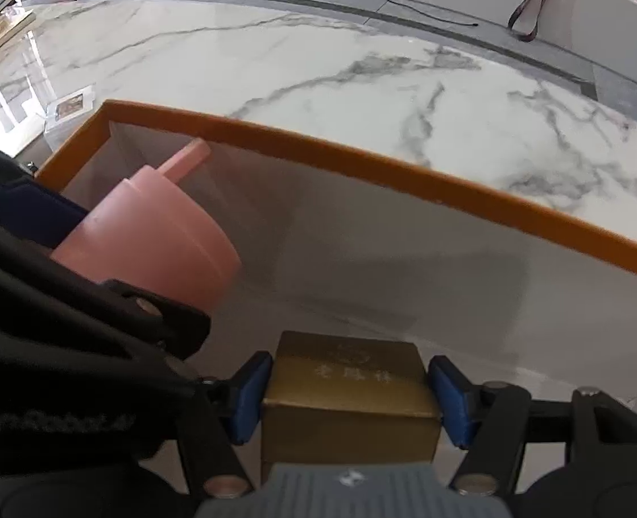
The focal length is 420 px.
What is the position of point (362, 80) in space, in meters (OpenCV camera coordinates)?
(0.037, -0.161, 0.359)

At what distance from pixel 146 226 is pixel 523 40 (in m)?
1.583

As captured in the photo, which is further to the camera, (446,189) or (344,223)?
(344,223)

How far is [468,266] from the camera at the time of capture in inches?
6.23

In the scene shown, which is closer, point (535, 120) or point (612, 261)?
point (612, 261)

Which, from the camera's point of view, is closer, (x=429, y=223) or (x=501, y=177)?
(x=429, y=223)

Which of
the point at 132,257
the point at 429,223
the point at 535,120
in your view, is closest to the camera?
the point at 132,257

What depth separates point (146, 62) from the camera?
0.392 metres

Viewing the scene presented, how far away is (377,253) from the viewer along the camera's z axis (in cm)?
17.0

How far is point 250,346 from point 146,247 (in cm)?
10.5

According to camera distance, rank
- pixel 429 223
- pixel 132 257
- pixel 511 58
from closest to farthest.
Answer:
pixel 132 257, pixel 429 223, pixel 511 58

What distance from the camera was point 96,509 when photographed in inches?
1.85

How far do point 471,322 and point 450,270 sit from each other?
4.1cm

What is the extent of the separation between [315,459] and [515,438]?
0.227 ft

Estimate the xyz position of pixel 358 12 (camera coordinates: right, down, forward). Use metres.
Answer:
(0.126, -0.868, 1.318)

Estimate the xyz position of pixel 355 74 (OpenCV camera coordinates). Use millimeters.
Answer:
(31, -169, 365)

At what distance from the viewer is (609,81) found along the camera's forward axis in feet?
3.805

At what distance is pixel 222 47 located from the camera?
0.399 m

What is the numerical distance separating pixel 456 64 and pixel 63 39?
51.3cm

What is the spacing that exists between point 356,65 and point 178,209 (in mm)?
306

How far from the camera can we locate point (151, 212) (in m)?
0.129

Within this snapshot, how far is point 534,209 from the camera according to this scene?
0.122 m

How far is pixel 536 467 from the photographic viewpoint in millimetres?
171
